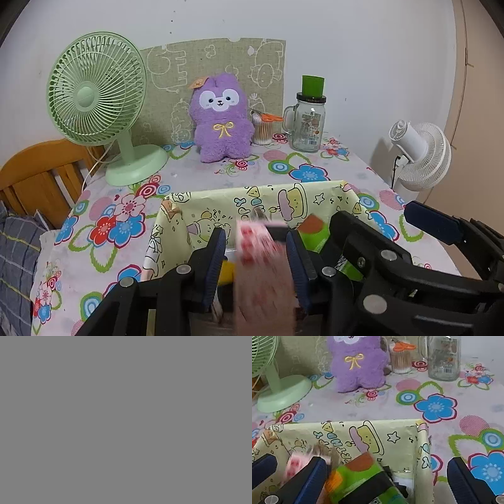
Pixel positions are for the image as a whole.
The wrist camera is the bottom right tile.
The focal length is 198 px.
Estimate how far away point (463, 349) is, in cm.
54.3
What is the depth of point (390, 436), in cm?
20.5
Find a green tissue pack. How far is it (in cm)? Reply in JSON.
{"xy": [369, 497], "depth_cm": 14.5}
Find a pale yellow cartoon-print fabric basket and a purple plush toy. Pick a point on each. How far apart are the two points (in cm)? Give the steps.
Pale yellow cartoon-print fabric basket: pixel (423, 478), depth ≈ 14.4 cm
Purple plush toy: pixel (356, 349), depth ≈ 42.6 cm
Offset across the image ≈ 20.9 cm
Depth offset = 42.6 - 14.4 = 28.2 cm
Straight-line distance = √(offset across the image² + depth offset²) = √(20.9² + 28.2²) = 35.1 cm
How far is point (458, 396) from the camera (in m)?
0.390
